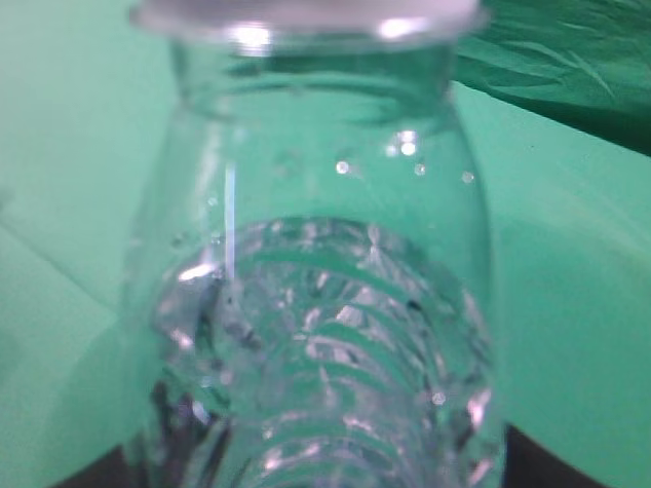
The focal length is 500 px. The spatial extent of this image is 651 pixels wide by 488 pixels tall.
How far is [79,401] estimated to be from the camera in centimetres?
22.5

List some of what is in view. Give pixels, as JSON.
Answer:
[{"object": "bottle", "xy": [317, 307]}]

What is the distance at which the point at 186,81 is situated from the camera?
405mm

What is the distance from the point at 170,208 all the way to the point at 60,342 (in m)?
0.103

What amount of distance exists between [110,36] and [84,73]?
0.070 metres

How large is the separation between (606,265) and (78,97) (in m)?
0.388

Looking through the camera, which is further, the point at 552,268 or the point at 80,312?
the point at 552,268

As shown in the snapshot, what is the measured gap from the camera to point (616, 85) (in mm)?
409

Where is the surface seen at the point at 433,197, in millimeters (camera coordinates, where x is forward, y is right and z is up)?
(341, 73, 31)

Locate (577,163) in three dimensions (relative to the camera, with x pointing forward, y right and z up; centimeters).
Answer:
(38.2, 19.1, 6.1)

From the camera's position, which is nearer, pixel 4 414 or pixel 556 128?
pixel 4 414

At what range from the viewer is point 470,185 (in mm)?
355

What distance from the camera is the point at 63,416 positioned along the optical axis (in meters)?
0.220

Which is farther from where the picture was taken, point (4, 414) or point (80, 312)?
point (80, 312)

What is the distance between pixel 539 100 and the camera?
44.7 cm

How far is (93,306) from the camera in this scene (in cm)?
25.8

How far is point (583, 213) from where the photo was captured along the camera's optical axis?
34.2 centimetres

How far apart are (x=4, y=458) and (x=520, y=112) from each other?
16.64 inches
